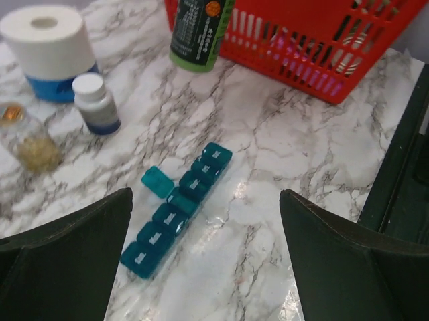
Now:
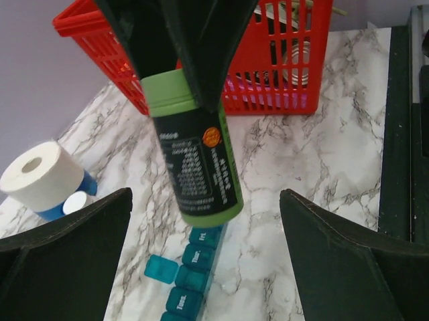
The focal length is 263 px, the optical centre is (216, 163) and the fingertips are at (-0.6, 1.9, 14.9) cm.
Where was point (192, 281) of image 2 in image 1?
[183, 204]
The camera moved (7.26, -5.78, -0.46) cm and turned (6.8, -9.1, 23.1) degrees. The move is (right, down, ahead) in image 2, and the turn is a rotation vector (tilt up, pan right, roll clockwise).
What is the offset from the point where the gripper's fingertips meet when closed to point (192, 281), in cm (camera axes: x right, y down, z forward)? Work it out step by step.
Same point in image 1: (183, 204)
Lens distortion: small
Corrected for the turn = (183, 204) rotated by (-6.8, 9.1, -23.1) degrees = (249, 237)
Shift in x = 249 - 192 = 57 px
Pixels from centre = 249 - 216 = 33 px
Depth = (focal length * move right - pixels from centre * move ahead) / shift = (263 * 7.26 - 33 * (-0.46)) / 57 = (1909.38 - (-15.18)) / 57 = 1924.56 / 57 = 33.8 cm
Right of the camera = (x - centre x) * depth / focal length = (192 - 216) * 33.8 / 263 = -3.1 cm
Down from the camera = (y - centre y) * depth / focal length = (281 - 163) * 33.8 / 263 = 15.2 cm
Offset = (right, down, depth) - fingertips = (-3.1, 15.2, 33.8) - (-0.6, 1.9, 14.9) = (-2.5, 13.3, 18.9) cm
Would the fingertips close on that exact spot? no
